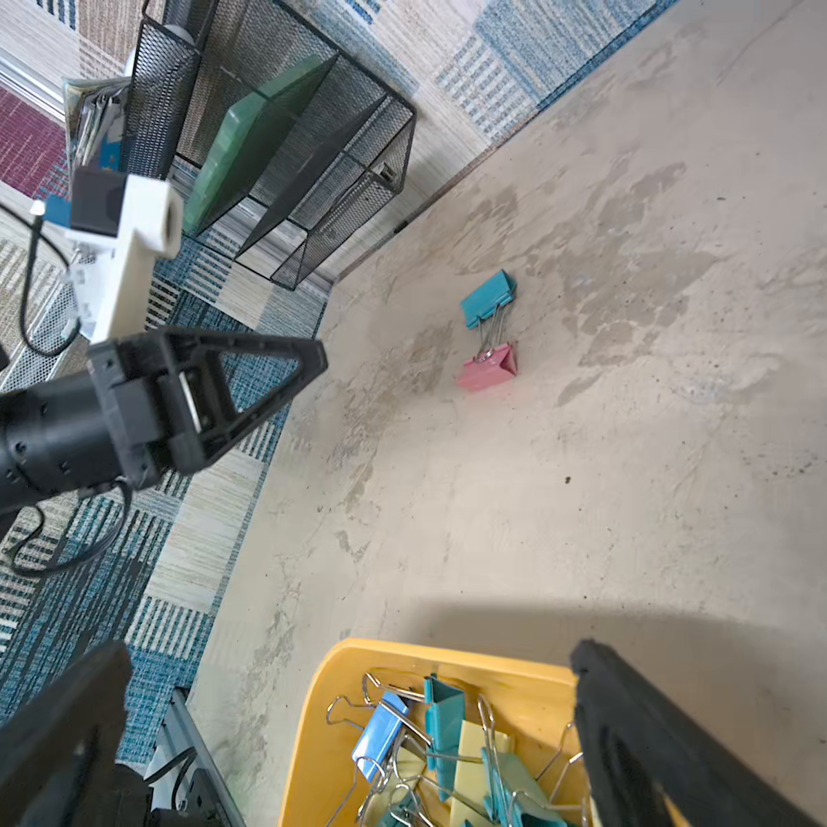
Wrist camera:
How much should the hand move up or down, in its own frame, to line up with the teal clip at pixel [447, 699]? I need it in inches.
6.5 in down
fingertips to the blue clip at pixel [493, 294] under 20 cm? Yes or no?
no
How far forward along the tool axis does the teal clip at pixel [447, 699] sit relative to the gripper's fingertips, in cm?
10.4 cm
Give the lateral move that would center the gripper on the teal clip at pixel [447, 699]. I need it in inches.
2.1 in right
